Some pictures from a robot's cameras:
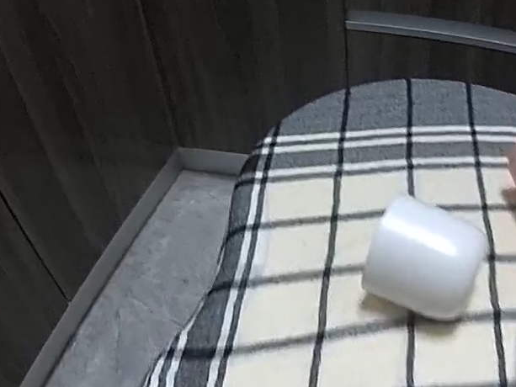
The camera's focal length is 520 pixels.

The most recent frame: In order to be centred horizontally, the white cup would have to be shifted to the left.
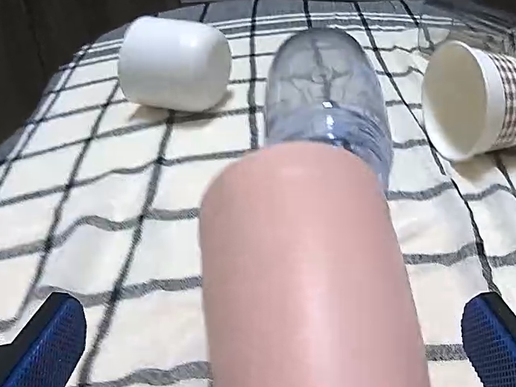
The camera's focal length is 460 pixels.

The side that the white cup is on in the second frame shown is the left.
